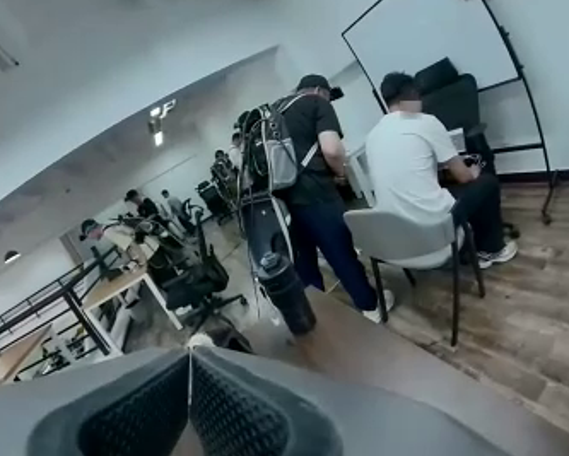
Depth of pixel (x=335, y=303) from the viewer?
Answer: I'd say 68.7 centimetres.
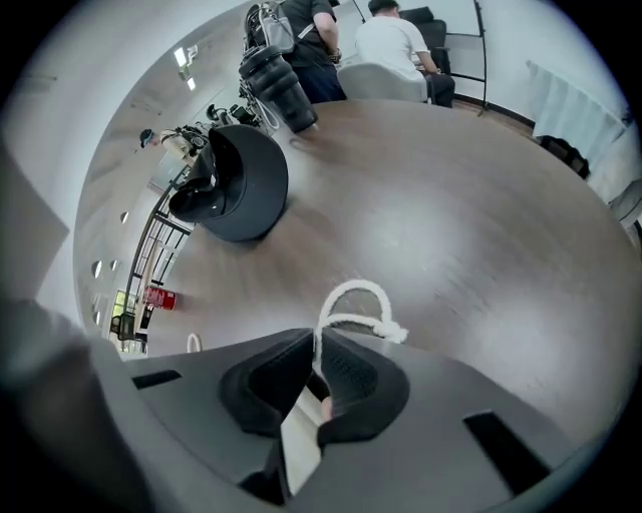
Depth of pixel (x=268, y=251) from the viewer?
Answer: I'd say 17.4 centimetres.
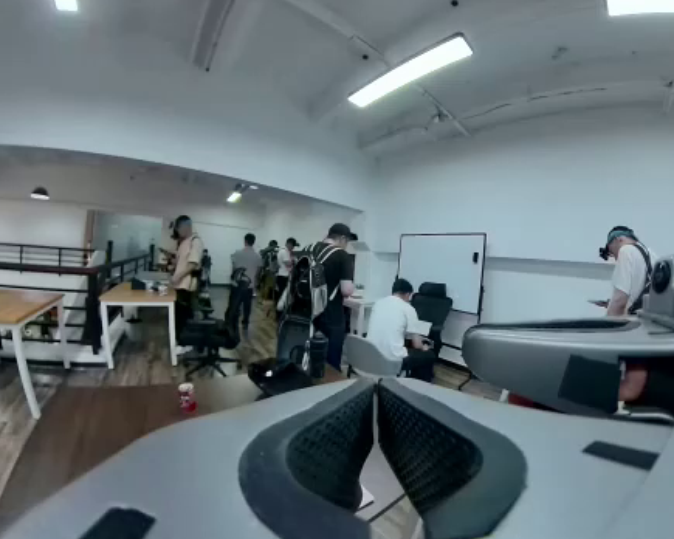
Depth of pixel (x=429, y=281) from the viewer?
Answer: I'd say 273.6 centimetres.
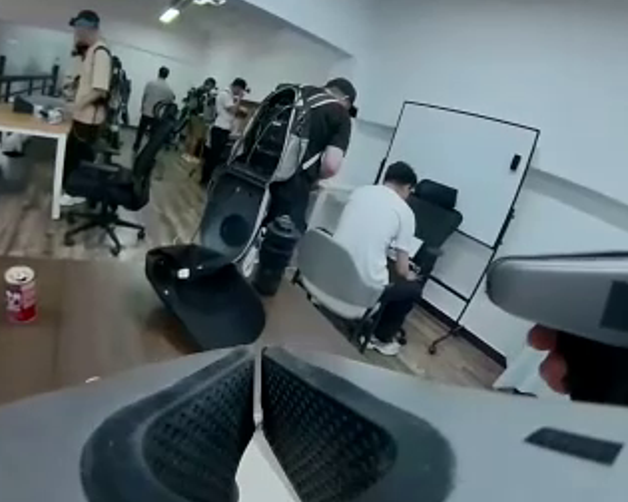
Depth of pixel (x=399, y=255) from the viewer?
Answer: I'd say 171.1 centimetres.
